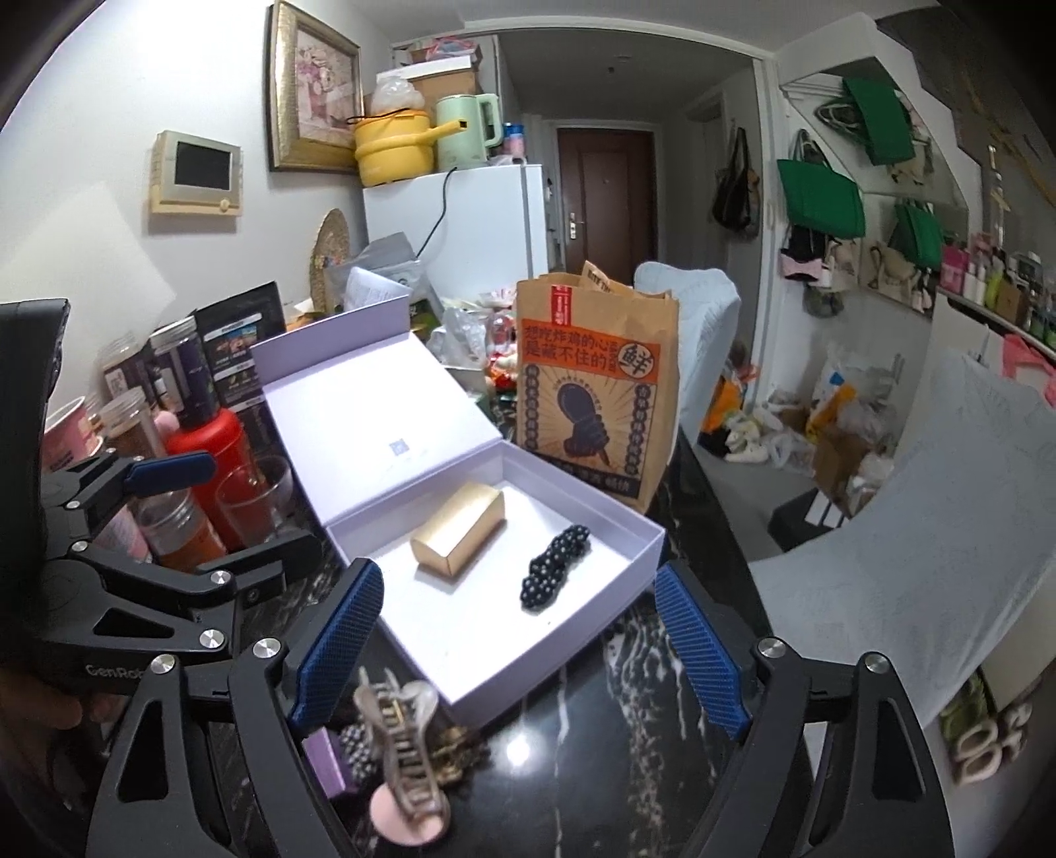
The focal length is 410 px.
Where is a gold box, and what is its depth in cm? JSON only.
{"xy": [445, 543], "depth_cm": 35.3}
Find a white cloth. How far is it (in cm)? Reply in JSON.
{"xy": [709, 302], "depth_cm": 54.9}
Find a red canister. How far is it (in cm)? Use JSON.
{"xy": [222, 436], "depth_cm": 35.6}
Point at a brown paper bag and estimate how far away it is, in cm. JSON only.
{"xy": [595, 344], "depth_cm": 35.6}
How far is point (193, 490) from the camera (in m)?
0.341
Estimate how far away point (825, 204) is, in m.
1.129
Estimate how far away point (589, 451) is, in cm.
41.2
